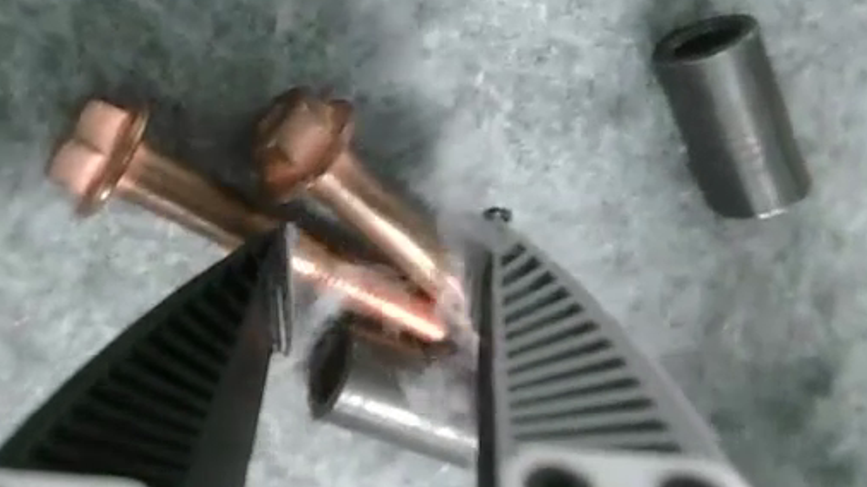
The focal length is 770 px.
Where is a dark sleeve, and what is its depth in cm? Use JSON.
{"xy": [732, 119], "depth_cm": 13.2}
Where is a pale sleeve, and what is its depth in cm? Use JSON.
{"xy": [379, 400], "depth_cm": 13.3}
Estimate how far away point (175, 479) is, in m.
0.08
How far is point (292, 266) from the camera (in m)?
0.13
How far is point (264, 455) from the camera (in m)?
0.14
